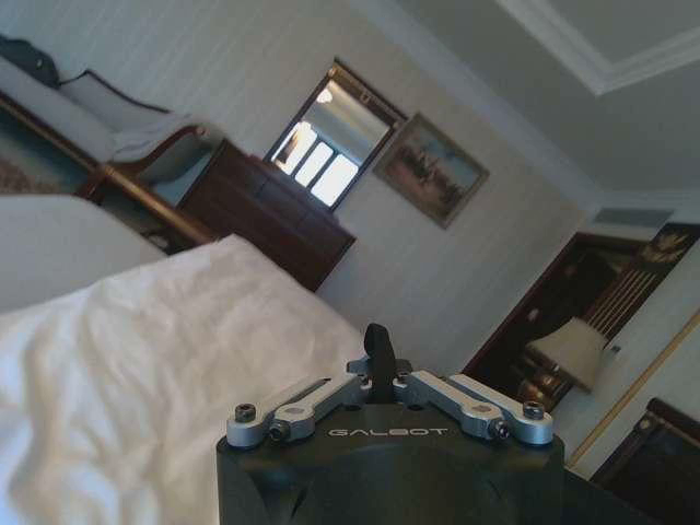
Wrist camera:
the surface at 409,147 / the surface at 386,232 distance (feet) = 2.4
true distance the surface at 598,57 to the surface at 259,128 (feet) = 7.7
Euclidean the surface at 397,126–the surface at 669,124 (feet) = 5.9
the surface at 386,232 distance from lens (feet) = 11.9
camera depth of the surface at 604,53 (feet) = 8.1
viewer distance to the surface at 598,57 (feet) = 8.3
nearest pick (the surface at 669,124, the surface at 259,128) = surface at 669,124
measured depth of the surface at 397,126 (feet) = 11.4
